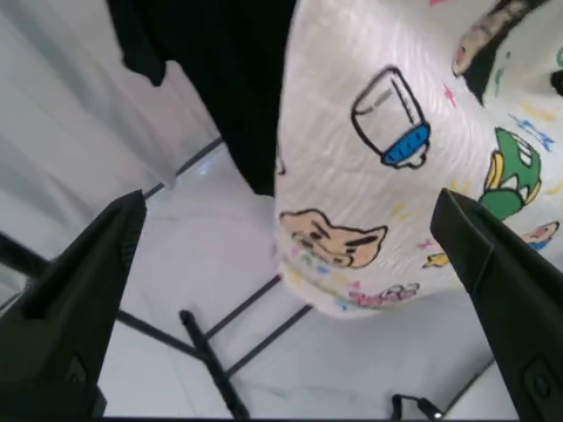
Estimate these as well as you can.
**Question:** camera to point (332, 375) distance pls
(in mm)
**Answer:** About 1024 mm from the camera.

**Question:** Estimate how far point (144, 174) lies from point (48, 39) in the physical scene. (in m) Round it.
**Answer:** About 0.61 m apart.

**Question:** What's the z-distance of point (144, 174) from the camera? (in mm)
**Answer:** Somewhere near 1559 mm.

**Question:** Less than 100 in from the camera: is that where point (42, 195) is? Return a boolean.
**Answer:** True

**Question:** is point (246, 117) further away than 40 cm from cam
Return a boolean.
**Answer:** True

